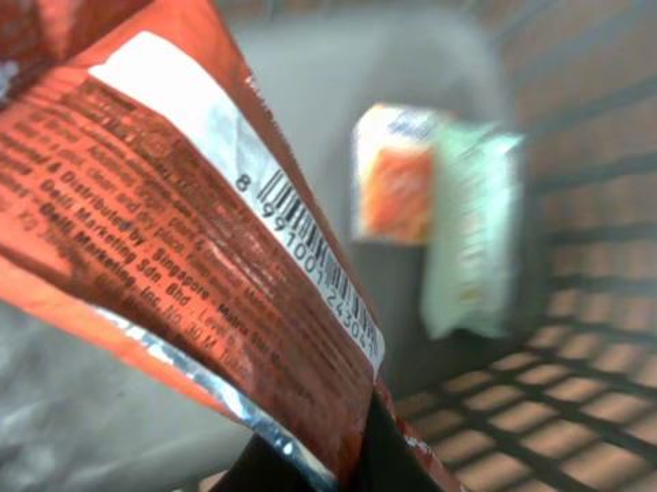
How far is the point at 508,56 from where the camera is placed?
0.955ft

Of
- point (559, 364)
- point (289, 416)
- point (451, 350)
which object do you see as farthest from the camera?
point (451, 350)

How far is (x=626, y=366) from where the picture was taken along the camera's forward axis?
22.4 centimetres

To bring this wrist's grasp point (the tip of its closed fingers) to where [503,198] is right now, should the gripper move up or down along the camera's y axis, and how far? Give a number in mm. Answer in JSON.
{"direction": "up", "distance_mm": 61}

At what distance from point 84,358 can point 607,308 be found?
286 millimetres

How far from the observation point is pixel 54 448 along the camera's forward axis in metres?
0.220

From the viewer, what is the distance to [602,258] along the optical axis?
0.259 m

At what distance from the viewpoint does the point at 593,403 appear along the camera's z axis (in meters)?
0.210

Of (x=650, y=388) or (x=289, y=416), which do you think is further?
(x=650, y=388)

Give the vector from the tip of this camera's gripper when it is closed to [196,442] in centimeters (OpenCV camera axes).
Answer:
(-6.9, 7.2, 14.2)

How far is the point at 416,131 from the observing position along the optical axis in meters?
0.250

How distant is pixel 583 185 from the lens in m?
0.268

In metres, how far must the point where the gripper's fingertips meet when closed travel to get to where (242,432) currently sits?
0.168

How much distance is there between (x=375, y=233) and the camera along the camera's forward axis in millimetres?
252

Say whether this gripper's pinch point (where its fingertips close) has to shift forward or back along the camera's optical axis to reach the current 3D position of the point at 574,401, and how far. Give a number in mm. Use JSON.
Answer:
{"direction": "forward", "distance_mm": 121}

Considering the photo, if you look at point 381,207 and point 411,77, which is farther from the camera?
point 411,77

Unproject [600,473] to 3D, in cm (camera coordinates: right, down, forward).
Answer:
(10.5, 8.8, 17.2)

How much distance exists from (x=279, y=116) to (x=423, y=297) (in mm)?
138

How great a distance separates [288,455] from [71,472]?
22.3cm

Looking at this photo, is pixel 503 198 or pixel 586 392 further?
pixel 503 198

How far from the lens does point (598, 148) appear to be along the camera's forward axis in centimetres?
25.9

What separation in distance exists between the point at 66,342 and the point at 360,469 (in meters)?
0.215

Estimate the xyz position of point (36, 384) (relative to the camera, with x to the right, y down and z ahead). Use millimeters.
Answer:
(-147, 70, 219)

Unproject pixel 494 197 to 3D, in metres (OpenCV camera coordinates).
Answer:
(0.095, -0.028, 0.257)

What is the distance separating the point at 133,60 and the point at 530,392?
23.8 centimetres

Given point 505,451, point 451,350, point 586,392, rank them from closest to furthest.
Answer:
point 505,451
point 586,392
point 451,350

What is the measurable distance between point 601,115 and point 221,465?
11.40 inches
